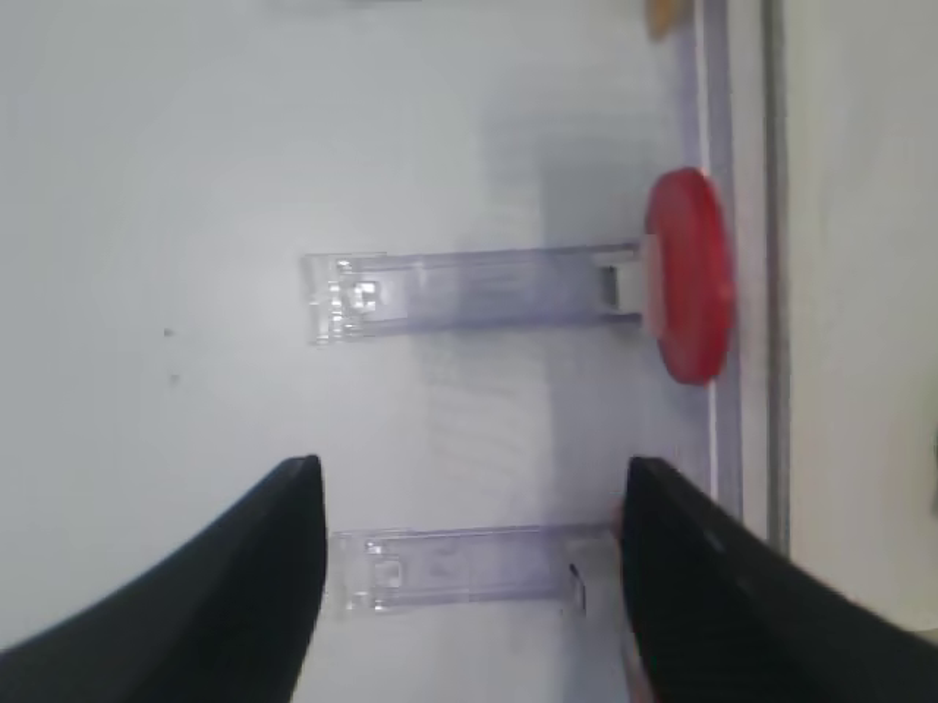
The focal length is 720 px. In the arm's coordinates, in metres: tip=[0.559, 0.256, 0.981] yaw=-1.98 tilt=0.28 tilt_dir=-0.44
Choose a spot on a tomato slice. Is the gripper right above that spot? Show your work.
Tomato slice: at (689, 293)
Going straight down, the gripper lands at: (465, 338)
Error right in the image: about 0.078 m
Error up in the image: about 0.023 m
Image right, in the arm's axes = (cos(yaw), sin(yaw)) = (cos(-1.98), sin(-1.98)) = (-0.398, -0.917)
Image up, in the arm's axes = (-sin(yaw), cos(yaw)) = (0.917, -0.398)
Move = error right * image right + error up * image up = 0.078 * (-0.398, -0.917) + 0.023 * (0.917, -0.398) = (-0.010, -0.081) m
Target = tip + move = (0.559, 0.256) + (-0.010, -0.081) = (0.549, 0.175) m
Distance to move = sqrt((-0.010)^2 + (-0.081)^2) = 0.082 m
Lined up (within 0.02 m)? 0.082 >= 0.02, so no
